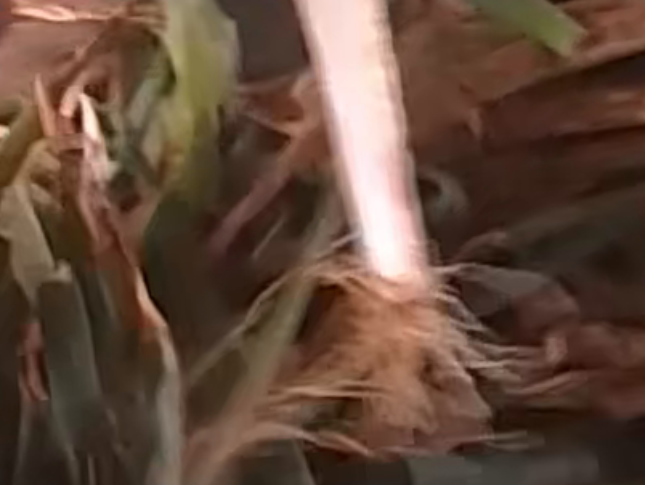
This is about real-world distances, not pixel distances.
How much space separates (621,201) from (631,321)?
68 mm

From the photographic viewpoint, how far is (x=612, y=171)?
0.691 meters

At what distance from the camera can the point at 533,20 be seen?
2.202 feet

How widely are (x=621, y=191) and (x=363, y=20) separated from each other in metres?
0.402

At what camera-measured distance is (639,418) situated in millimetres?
709

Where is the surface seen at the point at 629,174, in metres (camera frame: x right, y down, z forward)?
(0.172, -0.038, 0.693)

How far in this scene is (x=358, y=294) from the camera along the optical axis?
39.0 centimetres

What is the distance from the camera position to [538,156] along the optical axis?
68.5 cm

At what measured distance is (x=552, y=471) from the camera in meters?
0.675

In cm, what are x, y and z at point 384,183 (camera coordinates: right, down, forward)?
(1.8, -1.7, 35.9)

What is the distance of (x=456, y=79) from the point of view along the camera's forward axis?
0.651 metres

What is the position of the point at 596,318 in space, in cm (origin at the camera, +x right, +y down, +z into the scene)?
(15.0, 4.3, 67.4)

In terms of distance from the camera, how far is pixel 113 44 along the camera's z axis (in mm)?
772

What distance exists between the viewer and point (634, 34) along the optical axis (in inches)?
26.53
